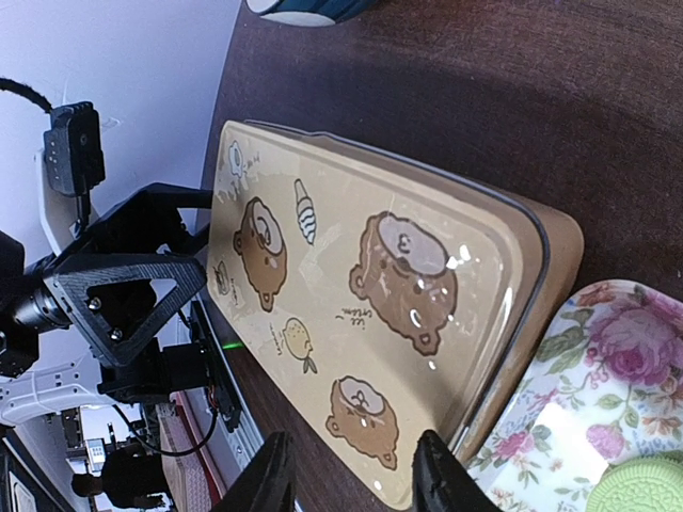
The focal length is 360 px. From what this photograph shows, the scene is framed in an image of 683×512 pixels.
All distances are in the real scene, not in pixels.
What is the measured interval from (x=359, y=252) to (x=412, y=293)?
2.4 centimetres

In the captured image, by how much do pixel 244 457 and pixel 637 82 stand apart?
48.9 centimetres

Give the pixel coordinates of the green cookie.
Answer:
(640,485)

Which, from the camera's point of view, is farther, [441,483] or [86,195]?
[86,195]

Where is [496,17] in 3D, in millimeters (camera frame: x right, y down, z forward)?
(63, -99, 121)

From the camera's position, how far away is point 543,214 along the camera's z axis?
0.317ft

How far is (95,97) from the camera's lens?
37.1cm

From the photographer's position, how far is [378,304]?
112 mm

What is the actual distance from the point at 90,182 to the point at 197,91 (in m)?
0.321

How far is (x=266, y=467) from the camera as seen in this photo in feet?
0.234

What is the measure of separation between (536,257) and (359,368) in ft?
0.230

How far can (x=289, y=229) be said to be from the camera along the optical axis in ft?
0.484

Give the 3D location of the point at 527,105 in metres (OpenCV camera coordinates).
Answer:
(0.068, -0.056, 0.117)

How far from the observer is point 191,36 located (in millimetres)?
394

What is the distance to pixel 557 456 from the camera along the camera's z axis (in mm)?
107

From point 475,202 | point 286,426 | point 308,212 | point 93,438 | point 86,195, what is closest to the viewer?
point 475,202

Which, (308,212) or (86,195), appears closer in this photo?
(308,212)

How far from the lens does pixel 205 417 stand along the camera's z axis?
54.8 centimetres
